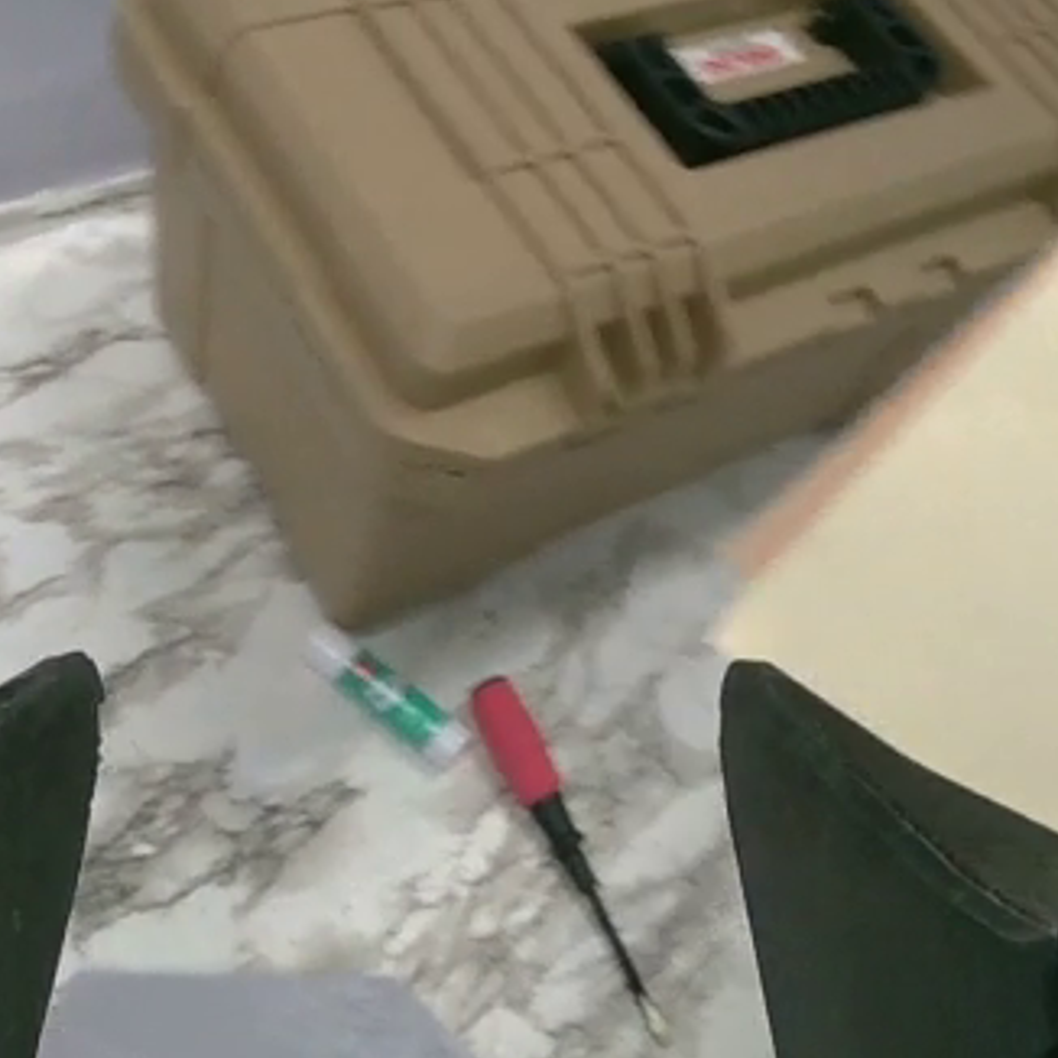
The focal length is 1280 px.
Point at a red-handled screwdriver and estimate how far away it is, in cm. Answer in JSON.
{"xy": [507, 731], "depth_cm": 54.0}
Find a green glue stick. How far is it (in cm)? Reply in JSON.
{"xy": [342, 660], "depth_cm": 55.1}
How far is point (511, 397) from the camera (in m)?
0.412
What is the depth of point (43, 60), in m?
0.604
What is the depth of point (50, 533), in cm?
55.9
